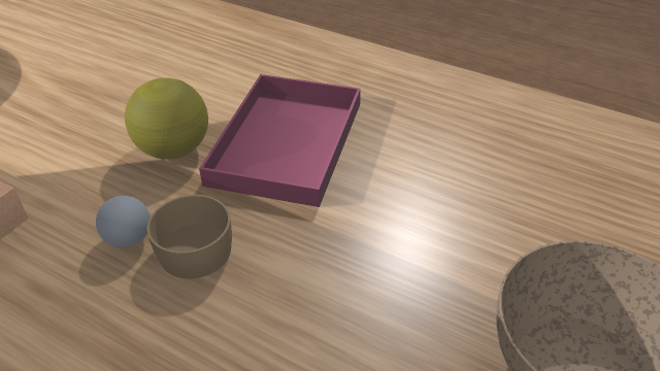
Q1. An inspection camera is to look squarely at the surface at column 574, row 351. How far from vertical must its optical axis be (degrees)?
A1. ~0 degrees

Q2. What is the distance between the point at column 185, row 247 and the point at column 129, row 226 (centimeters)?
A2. ~4.5 cm

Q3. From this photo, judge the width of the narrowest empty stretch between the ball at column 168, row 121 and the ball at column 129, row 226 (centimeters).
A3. ~5.8 cm

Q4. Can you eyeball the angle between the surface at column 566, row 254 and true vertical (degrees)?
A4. ~6 degrees

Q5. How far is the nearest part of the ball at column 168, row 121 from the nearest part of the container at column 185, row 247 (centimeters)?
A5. ~6.4 cm

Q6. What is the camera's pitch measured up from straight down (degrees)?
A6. ~48 degrees

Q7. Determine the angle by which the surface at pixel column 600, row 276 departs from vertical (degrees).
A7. ~17 degrees

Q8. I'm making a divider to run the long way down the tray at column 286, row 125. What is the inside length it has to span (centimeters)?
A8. ~14.8 cm

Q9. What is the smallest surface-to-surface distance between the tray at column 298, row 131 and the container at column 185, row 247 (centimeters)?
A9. ~4.1 cm

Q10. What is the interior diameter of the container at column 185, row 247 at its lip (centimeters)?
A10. ~5.7 cm

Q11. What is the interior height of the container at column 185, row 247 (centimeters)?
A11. ~2.9 cm

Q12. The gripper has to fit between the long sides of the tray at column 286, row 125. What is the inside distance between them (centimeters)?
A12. ~9.9 cm

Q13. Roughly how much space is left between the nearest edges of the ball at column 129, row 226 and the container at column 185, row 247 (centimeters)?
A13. ~0.5 cm

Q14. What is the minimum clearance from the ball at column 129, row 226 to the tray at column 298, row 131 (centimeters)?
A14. ~5.9 cm

